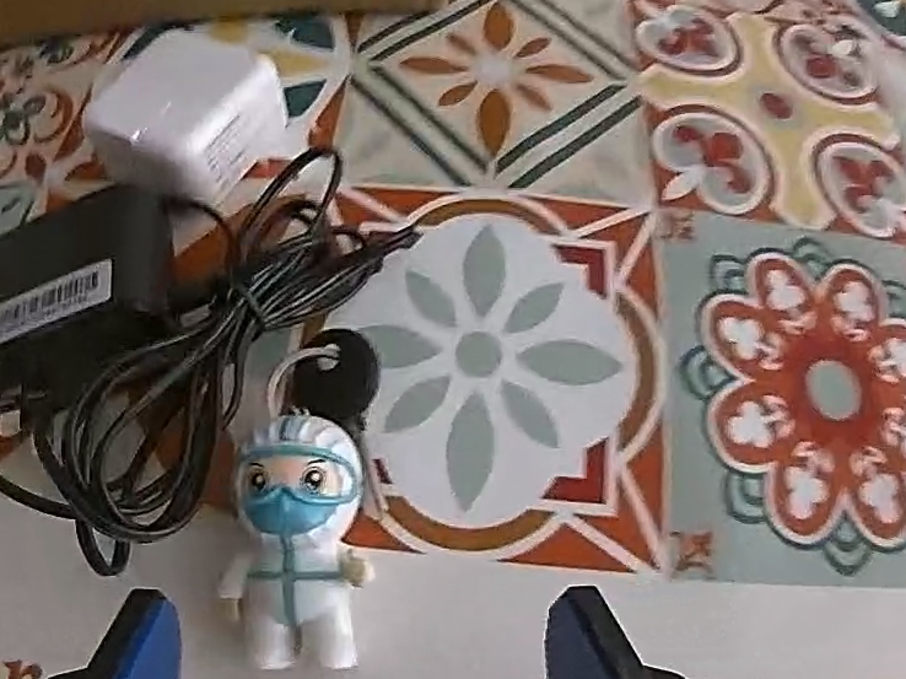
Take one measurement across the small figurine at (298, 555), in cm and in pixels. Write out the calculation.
True size ≈ 5.0 cm
Edges: (282, 668), (318, 417)
Size in the image = √((318 - 282)² + (668 - 417)²) = 254 px
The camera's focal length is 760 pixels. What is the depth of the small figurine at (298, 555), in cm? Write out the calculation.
Depth = focal length × true size / size in the image = 760 × 5.0 / 254 = 15.0 cm
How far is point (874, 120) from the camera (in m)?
0.196
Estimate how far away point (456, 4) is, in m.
0.232
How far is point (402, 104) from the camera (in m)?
0.213
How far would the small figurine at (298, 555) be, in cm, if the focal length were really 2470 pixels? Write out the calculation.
Depth = focal length × true size / size in the image = 2470 × 5.0 / 254 = 48.6 cm
